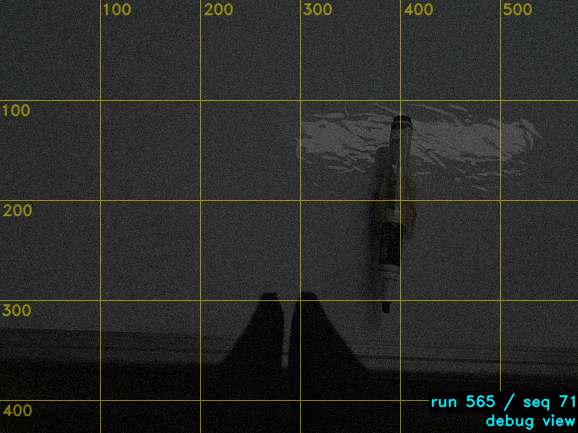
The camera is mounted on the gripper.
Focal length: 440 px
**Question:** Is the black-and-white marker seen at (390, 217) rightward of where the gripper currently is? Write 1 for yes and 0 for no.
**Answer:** 1

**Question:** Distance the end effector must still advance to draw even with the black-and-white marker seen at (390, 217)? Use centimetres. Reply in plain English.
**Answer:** 16.9cm along the approach axis.

